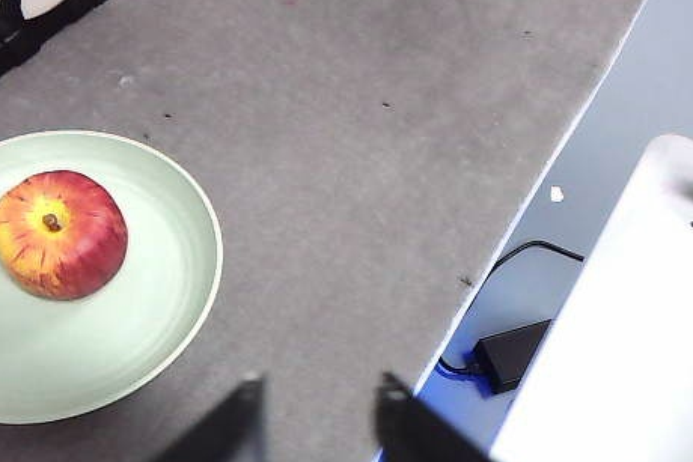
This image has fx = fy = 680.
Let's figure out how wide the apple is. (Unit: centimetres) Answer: 6.9 cm.
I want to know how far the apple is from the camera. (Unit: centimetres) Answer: 37.8 cm.
